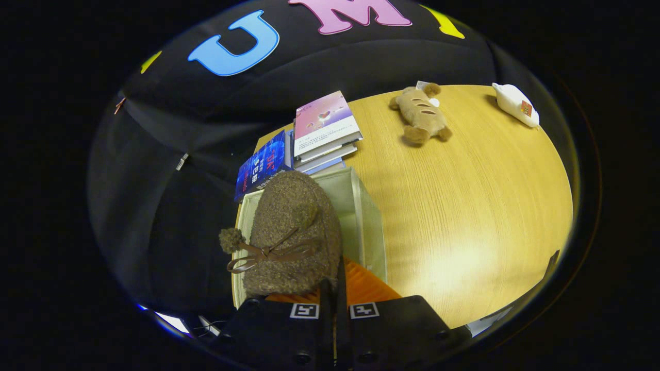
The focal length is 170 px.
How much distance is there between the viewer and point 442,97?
38.5cm

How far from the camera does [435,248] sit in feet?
0.826

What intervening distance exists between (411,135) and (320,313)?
383 mm

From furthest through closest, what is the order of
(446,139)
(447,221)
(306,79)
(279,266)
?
(306,79)
(446,139)
(447,221)
(279,266)

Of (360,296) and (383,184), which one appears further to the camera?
(383,184)

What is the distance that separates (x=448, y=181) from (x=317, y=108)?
1.330 feet

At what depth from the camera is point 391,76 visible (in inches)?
18.28

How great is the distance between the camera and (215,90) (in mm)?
427

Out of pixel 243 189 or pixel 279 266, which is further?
pixel 243 189

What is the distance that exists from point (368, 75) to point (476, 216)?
1.994ft

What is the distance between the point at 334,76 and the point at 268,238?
2.071 ft

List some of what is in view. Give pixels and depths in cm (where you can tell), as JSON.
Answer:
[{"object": "counter", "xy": [475, 206], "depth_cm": 24.4}, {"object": "white packet", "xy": [516, 103]}, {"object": "plush toy", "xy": [419, 113], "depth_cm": 31.8}, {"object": "pale storage box", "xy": [369, 221]}, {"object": "fuzzy brown shoe", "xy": [292, 232], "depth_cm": 11.8}]

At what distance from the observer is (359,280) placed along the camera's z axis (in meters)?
0.099

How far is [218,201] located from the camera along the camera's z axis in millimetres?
767

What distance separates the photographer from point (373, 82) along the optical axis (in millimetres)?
498

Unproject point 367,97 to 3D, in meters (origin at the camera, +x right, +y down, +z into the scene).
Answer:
(0.122, -0.406, 0.533)

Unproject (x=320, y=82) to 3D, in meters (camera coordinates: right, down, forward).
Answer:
(-0.050, -0.464, 0.496)

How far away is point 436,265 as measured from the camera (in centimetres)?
23.7
